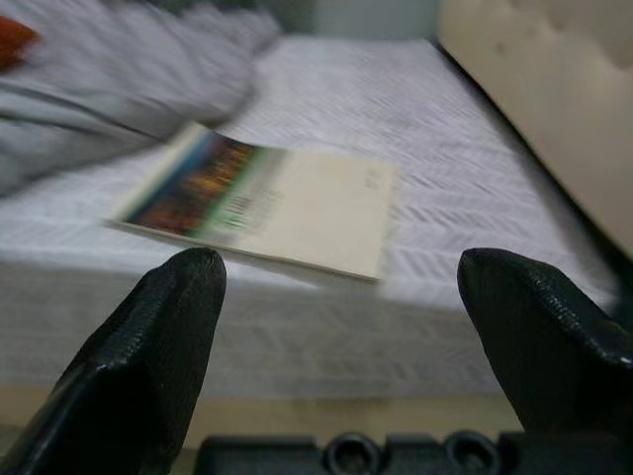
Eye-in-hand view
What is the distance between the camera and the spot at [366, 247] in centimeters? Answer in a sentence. It's roughly 40.5 cm from the lens.
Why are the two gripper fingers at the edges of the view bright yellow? They are black, not yellow.
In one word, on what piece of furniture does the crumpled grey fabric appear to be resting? Bed
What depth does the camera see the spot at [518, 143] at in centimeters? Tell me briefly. Depth: 62.3 cm.
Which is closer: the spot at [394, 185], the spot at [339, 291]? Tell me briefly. The spot at [339, 291].
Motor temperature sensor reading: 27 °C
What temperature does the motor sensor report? 27 °C
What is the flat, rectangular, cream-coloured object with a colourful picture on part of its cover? It appears to be a book or a magazine.
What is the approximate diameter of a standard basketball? A standard basketball is approximately 24 centimetres in diameter.
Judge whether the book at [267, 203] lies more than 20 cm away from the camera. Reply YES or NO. YES
